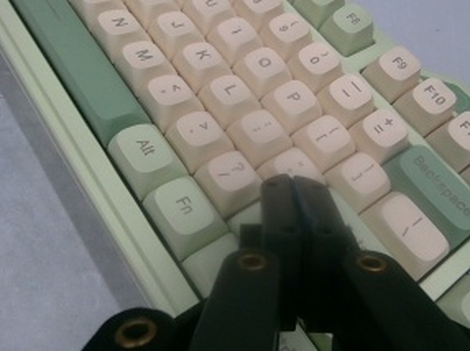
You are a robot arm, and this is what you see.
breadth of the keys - 1.6 cm
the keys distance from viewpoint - 12.5 cm
